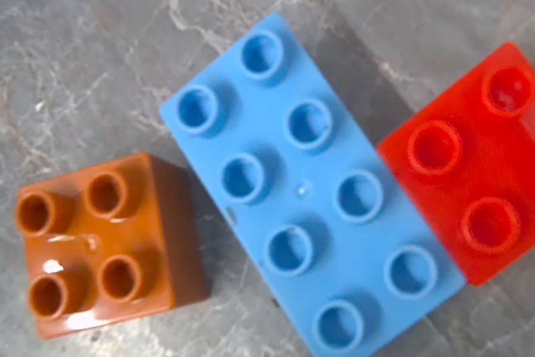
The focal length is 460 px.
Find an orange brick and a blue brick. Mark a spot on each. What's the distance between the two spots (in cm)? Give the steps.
Orange brick: pixel (104, 220), depth: about 9.8 cm
Blue brick: pixel (346, 252), depth: about 8.9 cm
Difference across the image: about 5.1 cm
Depth difference = 9.8 - 8.9 = 0.9 cm
Straight-line distance = sqrt(difference across the image^2 + depth difference^2) = sqrt(5.1^2 + 0.9^2) = 5.2 cm
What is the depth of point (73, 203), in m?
0.099
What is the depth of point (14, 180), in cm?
12.3
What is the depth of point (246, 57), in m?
0.091
